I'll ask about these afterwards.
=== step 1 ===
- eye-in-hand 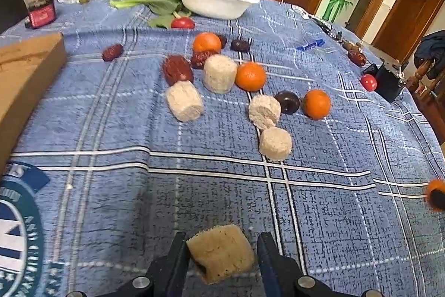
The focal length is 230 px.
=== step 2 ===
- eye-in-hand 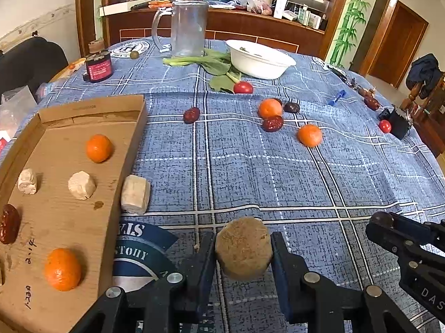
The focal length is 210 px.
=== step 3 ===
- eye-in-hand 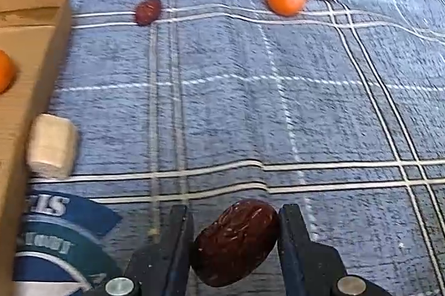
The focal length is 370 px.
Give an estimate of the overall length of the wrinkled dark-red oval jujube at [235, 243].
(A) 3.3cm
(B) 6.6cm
(A)
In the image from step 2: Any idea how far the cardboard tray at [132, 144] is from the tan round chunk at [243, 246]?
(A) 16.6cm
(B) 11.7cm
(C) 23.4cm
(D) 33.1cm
(A)
